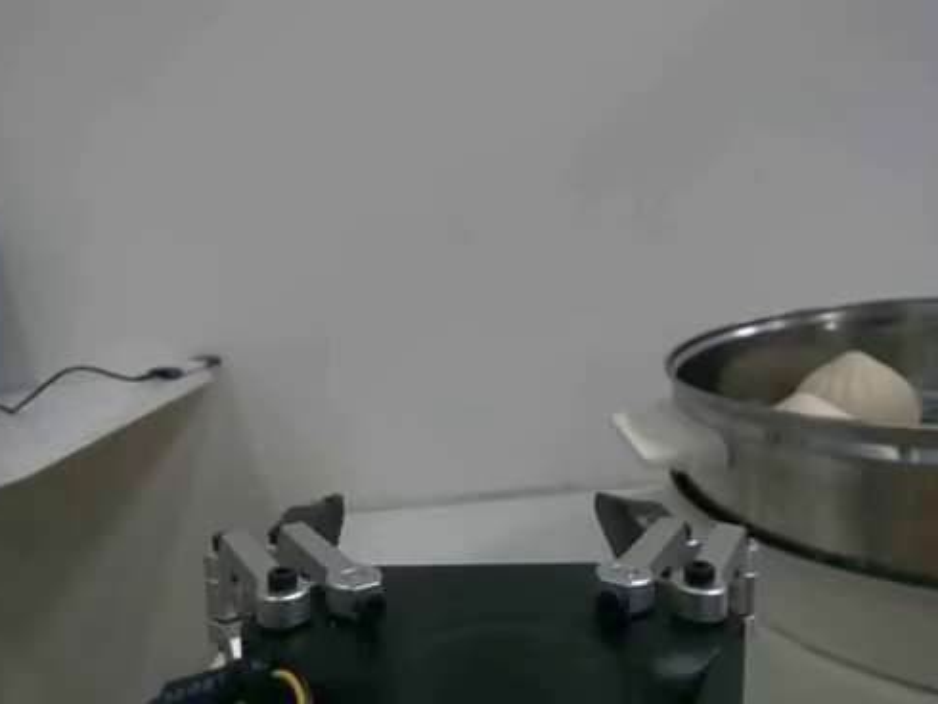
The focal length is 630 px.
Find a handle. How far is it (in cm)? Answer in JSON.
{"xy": [672, 442], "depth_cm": 34.0}
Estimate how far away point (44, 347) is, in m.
0.79
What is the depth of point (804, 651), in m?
0.32
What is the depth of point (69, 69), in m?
0.71
